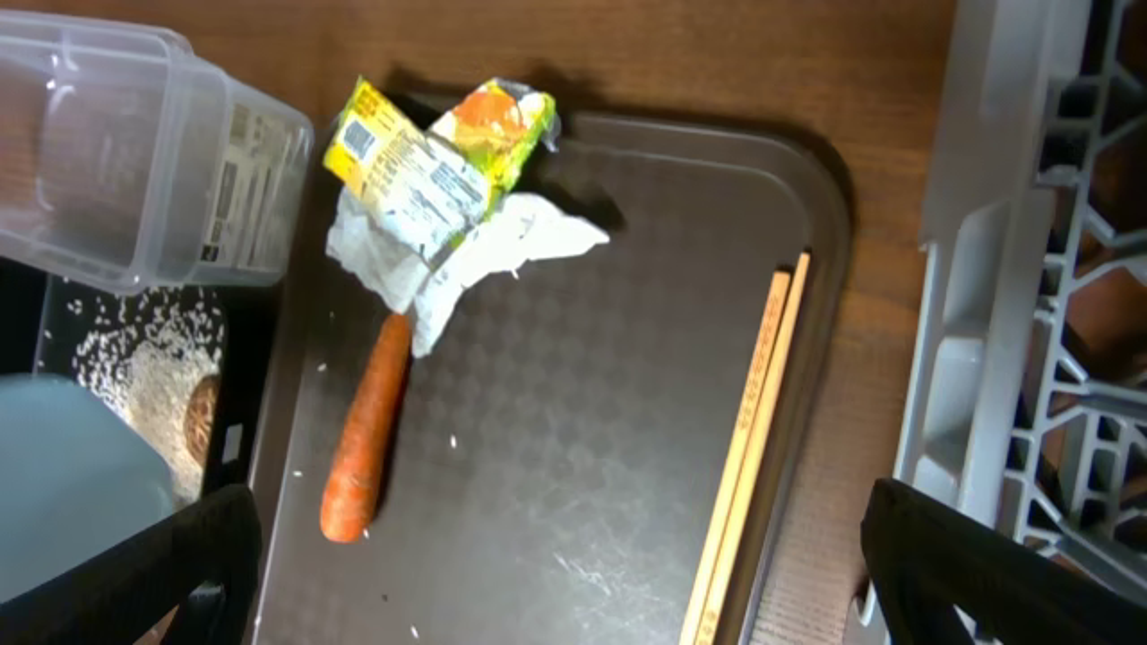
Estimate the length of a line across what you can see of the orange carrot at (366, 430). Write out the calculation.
Actual size: about 12.9 cm
Opposite edges: (339, 542), (395, 316)
Apparent size = sqrt((395 - 339)^2 + (542 - 316)^2) = 233 px
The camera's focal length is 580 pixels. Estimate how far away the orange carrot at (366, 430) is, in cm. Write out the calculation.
Distance = focal length * actual size / apparent size = 580 * 12.9 / 233 = 32.1 cm
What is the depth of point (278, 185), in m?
0.348
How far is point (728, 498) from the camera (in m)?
0.264
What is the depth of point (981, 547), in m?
0.068
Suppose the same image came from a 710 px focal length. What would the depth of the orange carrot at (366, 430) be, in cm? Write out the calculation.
Distance = focal length * actual size / apparent size = 710 * 12.9 / 233 = 39.3 cm
